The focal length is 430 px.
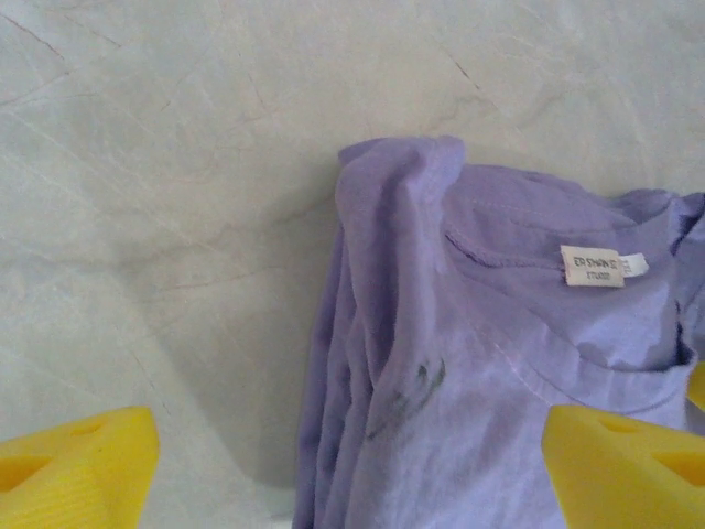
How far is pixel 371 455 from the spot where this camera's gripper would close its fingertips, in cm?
3.2

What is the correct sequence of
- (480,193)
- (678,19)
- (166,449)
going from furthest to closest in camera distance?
(678,19) → (480,193) → (166,449)

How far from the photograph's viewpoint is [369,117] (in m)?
0.18

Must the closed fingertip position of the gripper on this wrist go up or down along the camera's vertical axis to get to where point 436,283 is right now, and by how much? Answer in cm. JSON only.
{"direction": "up", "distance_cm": 3.0}

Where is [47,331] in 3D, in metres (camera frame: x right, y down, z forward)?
(-0.090, 0.020, 0.129)

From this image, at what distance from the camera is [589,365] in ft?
0.52

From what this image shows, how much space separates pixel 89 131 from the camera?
0.441ft

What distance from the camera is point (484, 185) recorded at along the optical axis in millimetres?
176

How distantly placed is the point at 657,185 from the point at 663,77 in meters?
0.07

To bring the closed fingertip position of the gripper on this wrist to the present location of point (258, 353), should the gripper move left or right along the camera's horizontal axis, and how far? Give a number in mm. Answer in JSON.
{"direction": "left", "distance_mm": 33}

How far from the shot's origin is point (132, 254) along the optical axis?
13.9 cm

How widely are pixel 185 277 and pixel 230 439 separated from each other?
59 mm

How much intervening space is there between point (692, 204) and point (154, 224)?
0.26 metres

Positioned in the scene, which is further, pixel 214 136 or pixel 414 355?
pixel 214 136

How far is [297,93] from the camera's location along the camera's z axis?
6.51 inches

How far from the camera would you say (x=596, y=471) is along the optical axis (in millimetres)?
76

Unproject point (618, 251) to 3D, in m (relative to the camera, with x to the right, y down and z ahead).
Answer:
(0.121, -0.006, 0.190)

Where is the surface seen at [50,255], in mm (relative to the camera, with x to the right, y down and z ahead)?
(-89, -3, 129)

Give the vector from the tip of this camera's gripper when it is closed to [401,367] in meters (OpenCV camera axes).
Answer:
(0.015, -0.007, 0.028)

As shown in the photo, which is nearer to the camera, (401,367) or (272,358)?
(401,367)

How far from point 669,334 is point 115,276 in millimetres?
227

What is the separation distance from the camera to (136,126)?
140 mm

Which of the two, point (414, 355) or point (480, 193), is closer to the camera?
point (414, 355)

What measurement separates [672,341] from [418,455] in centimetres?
14.7

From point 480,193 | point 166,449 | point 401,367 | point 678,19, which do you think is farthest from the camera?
point 678,19

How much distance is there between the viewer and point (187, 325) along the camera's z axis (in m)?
0.15

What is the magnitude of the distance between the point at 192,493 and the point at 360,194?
0.376ft
